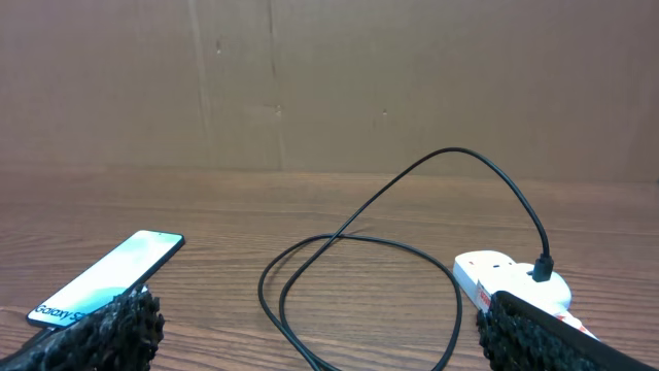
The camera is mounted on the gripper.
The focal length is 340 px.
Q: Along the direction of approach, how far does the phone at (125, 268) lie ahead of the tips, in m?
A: 0.237 metres
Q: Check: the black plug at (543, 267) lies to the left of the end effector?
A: no
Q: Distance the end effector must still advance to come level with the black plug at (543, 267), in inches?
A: 5.9 inches
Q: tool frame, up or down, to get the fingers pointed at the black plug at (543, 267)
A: down
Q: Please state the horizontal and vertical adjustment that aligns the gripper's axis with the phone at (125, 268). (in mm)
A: left: 236 millimetres, then down: 178 millimetres
